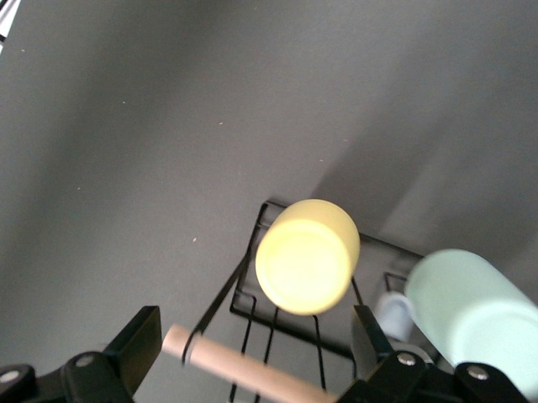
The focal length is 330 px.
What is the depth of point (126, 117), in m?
0.348
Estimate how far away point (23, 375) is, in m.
0.097
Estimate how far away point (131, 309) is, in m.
0.379
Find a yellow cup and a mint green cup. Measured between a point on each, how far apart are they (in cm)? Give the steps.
Yellow cup: at (307, 256), depth ~ 18.1 cm
Mint green cup: at (475, 315), depth ~ 18.0 cm
Gap in the image plane ~ 10.0 cm
Depth gap = 18.1 - 18.0 = 0.1 cm
Total distance = sqrt(gap in the image plane**2 + depth gap**2) = sqrt(10.0**2 + 0.1**2) = 10.0 cm
